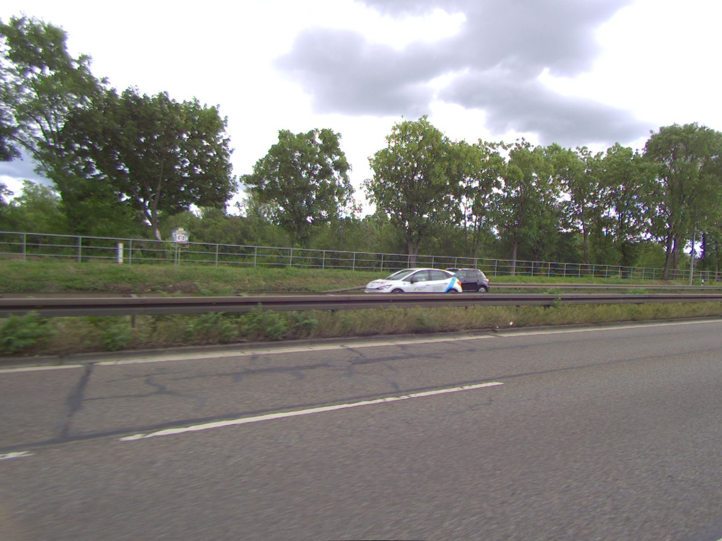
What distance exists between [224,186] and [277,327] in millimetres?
22652

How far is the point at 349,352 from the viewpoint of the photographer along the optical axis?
312 inches

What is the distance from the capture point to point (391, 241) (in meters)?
39.3

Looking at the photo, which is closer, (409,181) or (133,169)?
(133,169)

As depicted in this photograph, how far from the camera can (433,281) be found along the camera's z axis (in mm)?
18394

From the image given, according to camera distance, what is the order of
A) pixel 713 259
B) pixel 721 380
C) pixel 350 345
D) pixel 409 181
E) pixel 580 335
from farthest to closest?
pixel 713 259 > pixel 409 181 > pixel 580 335 > pixel 350 345 > pixel 721 380

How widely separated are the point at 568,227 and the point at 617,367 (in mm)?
45197

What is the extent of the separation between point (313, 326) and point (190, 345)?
244 centimetres

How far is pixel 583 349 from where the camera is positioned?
845 cm

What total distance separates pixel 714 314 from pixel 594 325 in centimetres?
811

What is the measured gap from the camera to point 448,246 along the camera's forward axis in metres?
41.5

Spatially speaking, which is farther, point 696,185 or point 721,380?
point 696,185

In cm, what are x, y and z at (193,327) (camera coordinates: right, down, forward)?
(-302, 101, 819)

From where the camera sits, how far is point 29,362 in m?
6.74

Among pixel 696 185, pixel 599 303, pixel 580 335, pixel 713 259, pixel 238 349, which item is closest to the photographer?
pixel 238 349

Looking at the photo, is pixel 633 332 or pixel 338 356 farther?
pixel 633 332

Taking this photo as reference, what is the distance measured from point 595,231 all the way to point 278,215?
37327mm

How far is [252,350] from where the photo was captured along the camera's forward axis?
7.88m

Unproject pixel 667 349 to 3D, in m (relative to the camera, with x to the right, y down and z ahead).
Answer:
(6.10, 1.51, 8.56)

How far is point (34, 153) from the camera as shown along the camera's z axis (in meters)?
25.6

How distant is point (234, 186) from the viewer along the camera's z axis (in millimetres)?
29878

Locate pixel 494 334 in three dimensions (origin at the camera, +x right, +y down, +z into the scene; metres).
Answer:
(3.16, 1.45, 10.33)

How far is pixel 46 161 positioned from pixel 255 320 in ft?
75.2
